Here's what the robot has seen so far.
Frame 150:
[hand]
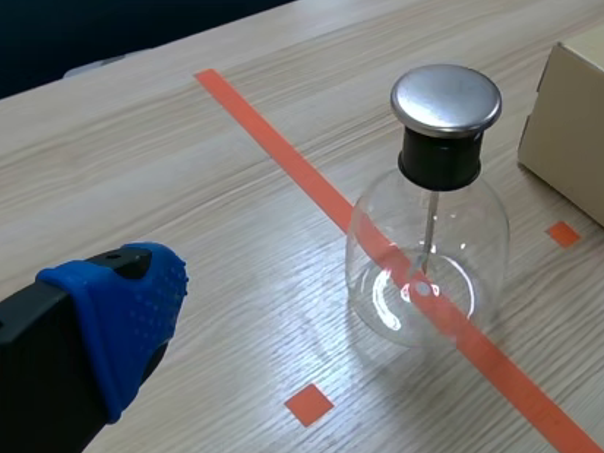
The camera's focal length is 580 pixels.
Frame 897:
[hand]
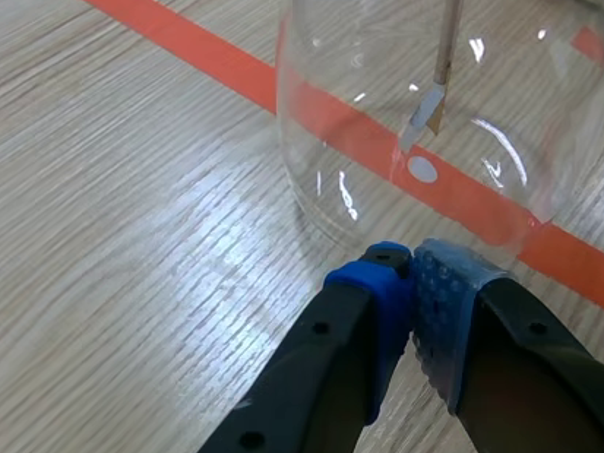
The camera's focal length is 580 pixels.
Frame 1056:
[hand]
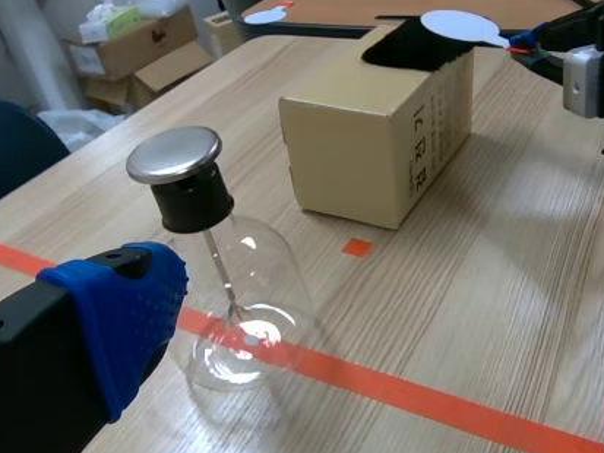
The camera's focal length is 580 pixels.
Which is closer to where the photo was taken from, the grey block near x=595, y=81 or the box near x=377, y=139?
the grey block

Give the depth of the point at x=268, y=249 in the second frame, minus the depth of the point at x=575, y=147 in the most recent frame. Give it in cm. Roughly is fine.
-32 cm

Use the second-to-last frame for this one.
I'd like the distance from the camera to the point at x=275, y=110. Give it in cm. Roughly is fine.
approx. 23 cm

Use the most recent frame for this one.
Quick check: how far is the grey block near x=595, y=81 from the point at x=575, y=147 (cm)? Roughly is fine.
approx. 19 cm

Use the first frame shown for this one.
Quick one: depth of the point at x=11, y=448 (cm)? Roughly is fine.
approx. 8 cm

